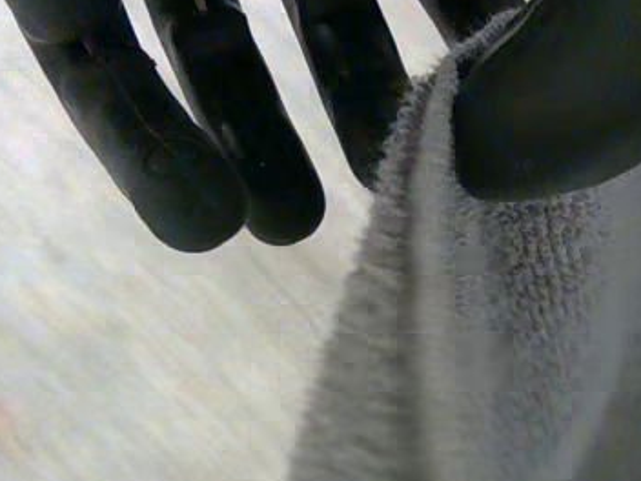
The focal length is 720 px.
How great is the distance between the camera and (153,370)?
61.6cm

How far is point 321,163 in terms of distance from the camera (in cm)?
69.2

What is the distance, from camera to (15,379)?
0.598 m

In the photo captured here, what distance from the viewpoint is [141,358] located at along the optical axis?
618mm

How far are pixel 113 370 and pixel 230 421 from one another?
0.344 ft

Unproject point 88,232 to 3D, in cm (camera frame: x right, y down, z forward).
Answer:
(-19.8, -0.7, 63.9)

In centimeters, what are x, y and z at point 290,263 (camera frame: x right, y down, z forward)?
(-2.6, 2.1, 66.0)

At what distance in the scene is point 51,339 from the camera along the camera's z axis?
0.611 meters

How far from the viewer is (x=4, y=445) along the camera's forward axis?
1.917ft

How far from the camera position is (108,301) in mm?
626

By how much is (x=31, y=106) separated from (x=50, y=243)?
12.6cm

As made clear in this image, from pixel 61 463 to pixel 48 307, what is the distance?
0.127 m

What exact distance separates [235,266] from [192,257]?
0.039m

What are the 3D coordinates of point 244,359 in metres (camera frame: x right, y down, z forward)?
(-0.064, 0.104, 0.630)

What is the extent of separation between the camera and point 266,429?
24.31 inches

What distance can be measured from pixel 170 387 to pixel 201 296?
82 mm

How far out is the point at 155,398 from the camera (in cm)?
61.1
